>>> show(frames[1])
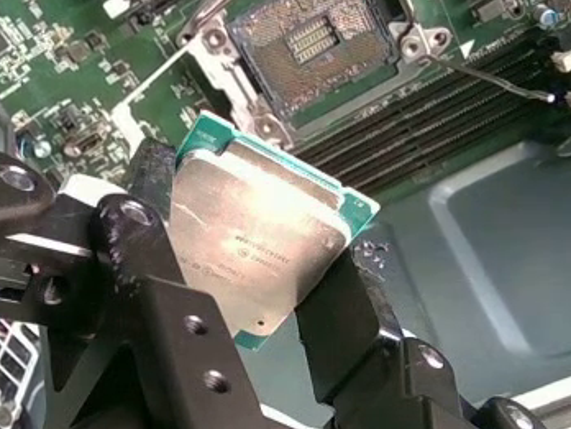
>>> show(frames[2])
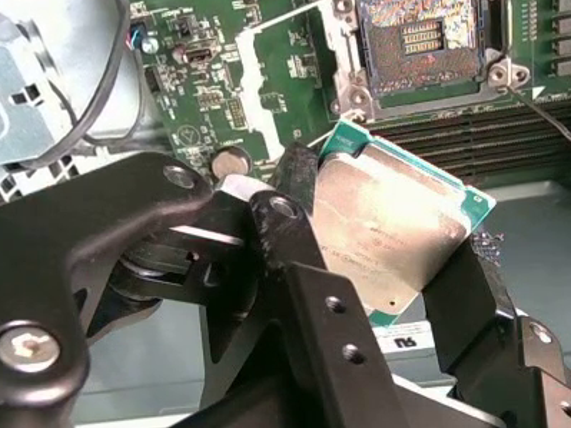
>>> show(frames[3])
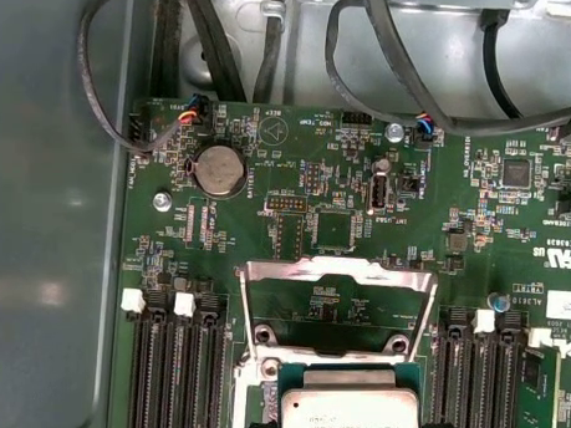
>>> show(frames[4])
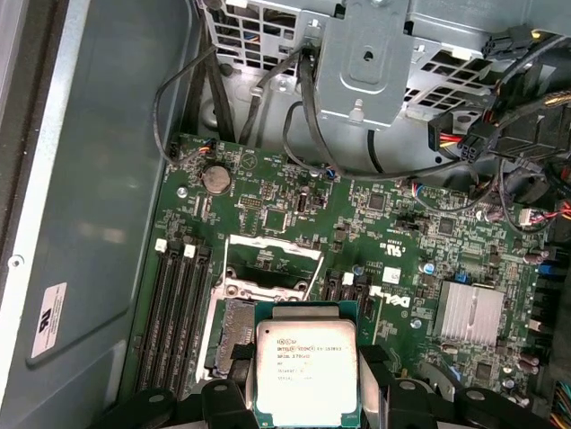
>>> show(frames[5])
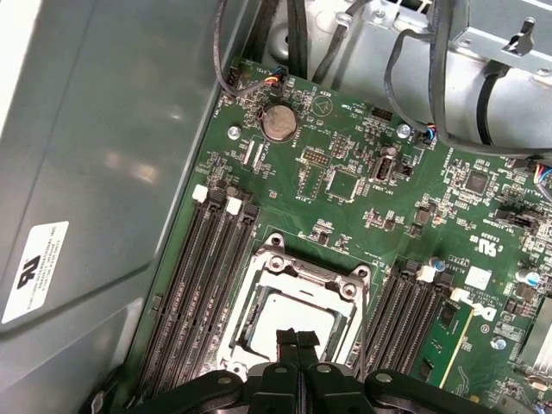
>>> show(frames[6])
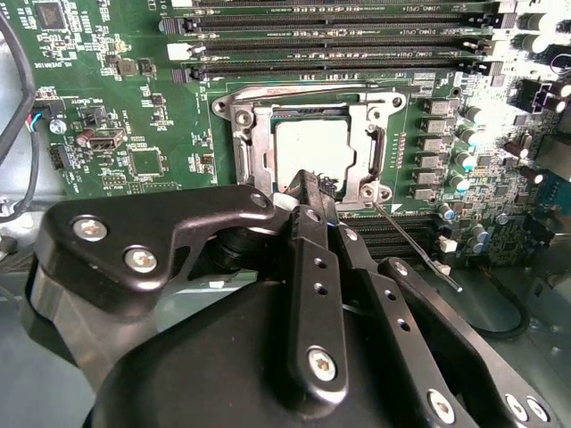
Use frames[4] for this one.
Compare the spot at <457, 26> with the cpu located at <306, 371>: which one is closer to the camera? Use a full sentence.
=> In the depth comparison of the spot at <457, 26> and the cpu located at <306, 371>, the closer one is the cpu located at <306, 371>.
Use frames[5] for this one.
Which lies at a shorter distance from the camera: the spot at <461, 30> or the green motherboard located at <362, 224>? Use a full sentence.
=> The nearer to the camera, of the spot at <461, 30> and the green motherboard located at <362, 224>, is the spot at <461, 30>.
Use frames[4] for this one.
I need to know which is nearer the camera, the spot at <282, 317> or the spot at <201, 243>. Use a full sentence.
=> Of the spot at <282, 317> and the spot at <201, 243>, the shallower in depth is the spot at <282, 317>.
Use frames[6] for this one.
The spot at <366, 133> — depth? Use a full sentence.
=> The camera is separated from the spot at <366, 133> by 19.5 centimetres.
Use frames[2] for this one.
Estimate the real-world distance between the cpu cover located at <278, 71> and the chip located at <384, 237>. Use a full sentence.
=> distance from the cpu cover located at <278, 71> to the chip located at <384, 237> is roughly 17.3 centimetres
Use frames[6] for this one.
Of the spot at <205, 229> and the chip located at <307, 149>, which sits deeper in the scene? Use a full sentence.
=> Between the spot at <205, 229> and the chip located at <307, 149>, the more distant from the lens is the chip located at <307, 149>.
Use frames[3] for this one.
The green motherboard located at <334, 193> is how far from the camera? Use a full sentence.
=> The estimated depth of the green motherboard located at <334, 193> from the camera is 20.5 centimetres.
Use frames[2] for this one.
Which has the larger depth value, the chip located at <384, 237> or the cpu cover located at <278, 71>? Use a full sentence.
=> Of the chip located at <384, 237> and the cpu cover located at <278, 71>, the one sitting further away is the cpu cover.
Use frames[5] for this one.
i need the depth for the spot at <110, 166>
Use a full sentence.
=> The z-distance from the camera to the spot at <110, 166> is 12.2 centimetres.
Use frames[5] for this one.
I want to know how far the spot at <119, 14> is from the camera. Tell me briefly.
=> The depth of the spot at <119, 14> is 9.5 centimetres.
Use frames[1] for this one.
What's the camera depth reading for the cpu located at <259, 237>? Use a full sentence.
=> Judging by eye, the cpu located at <259, 237> is 14.3 centimetres from the camera.
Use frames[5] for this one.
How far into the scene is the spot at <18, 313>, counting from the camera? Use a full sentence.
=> From the lens, the spot at <18, 313> is about 10.1 centimetres away.
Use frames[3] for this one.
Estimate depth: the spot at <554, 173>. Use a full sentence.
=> The distance between the lens and the spot at <554, 173> is 19.8 centimetres.
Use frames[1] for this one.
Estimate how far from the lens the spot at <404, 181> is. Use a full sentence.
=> Along the camera's viewing axis, the spot at <404, 181> is 32.5 centimetres out.
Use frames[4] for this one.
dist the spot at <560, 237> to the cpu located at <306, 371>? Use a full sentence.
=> In the real scene, the spot at <560, 237> and the cpu located at <306, 371> are separated by 25.1 centimetres, point to point.
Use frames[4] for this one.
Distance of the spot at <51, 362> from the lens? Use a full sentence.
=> The distance from the camera to the spot at <51, 362> is 16.2 centimetres.
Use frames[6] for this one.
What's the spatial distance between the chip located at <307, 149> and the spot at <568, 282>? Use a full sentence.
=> The direct distance between the chip located at <307, 149> and the spot at <568, 282> works out to 16.4 centimetres.
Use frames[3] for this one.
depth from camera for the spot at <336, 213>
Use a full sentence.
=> Along the camera's viewing axis, the spot at <336, 213> is 20.4 centimetres out.
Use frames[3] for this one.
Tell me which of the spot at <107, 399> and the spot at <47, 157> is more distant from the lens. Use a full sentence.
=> Between the spot at <107, 399> and the spot at <47, 157>, the object deeper in the scene is the spot at <107, 399>.
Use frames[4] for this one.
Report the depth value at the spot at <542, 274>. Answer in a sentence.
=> The distance between the camera and the spot at <542, 274> comes out to 27.8 centimetres.
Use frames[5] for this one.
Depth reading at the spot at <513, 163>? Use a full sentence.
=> The spot at <513, 163> lies at roughly 20.0 centimetres from the camera.
